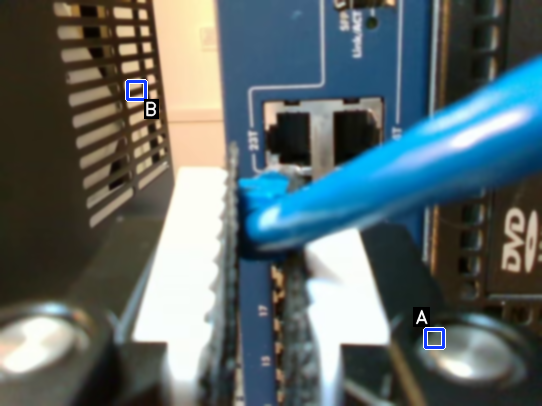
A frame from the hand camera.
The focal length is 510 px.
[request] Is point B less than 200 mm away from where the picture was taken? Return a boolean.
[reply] False
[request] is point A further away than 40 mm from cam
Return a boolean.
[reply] True
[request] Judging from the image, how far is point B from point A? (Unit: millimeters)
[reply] 426 mm
